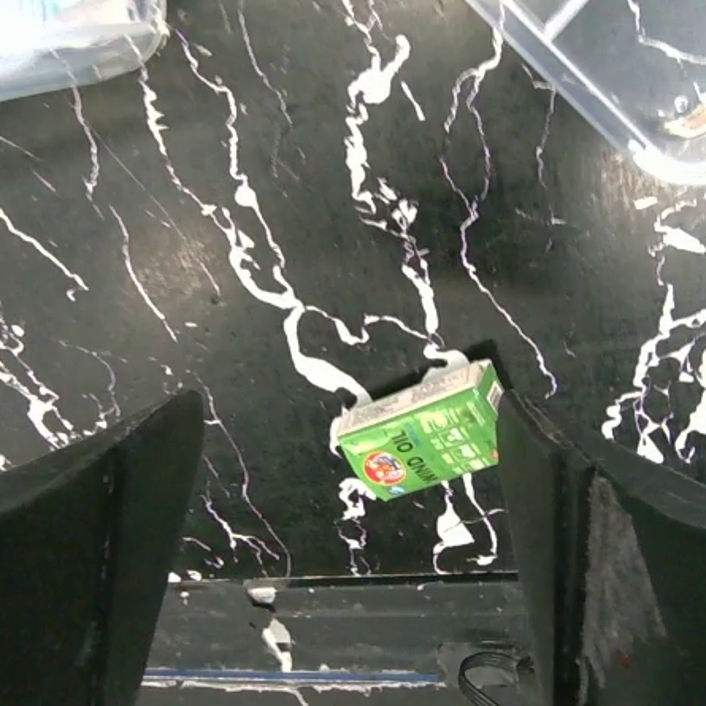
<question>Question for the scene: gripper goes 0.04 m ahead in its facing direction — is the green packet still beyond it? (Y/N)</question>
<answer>N</answer>
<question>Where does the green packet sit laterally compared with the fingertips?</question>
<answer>0.022 m right or so.</answer>
